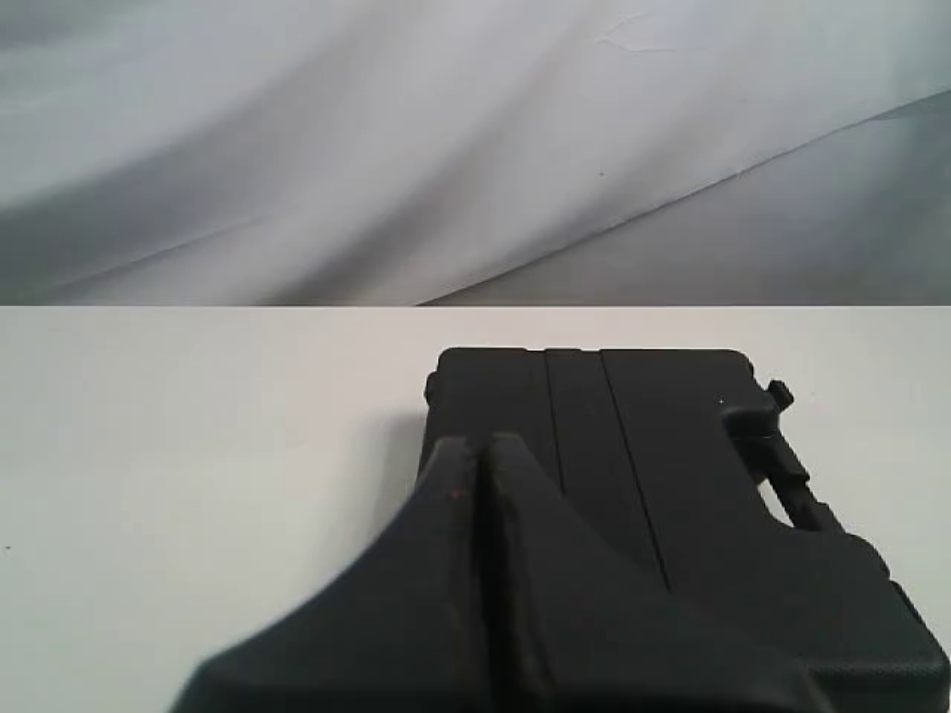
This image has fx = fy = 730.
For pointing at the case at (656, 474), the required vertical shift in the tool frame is down.
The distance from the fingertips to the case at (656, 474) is 25.7cm.
